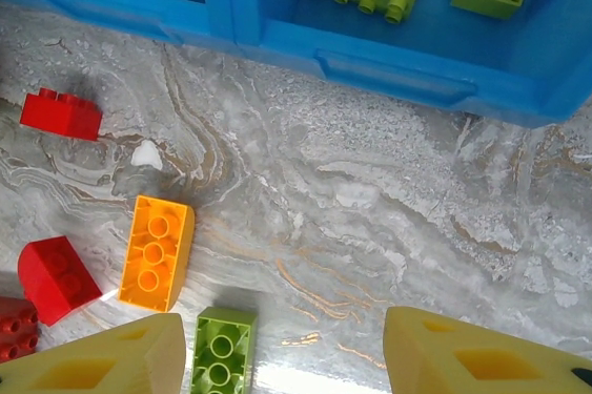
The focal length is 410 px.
Which direction, left or right as seen in the image, should the red wedge at (59,278) be nudged to get it closer to the green brick at (220,364)?
Right.
Would moving the gripper leftward in the image take it from the red wedge at (59,278) toward the orange brick at (156,253)?
No.
If the photo is revealed on screen with a downward wipe, which of the orange brick at (156,253) or the green brick at (220,364) shows up first?
The orange brick.
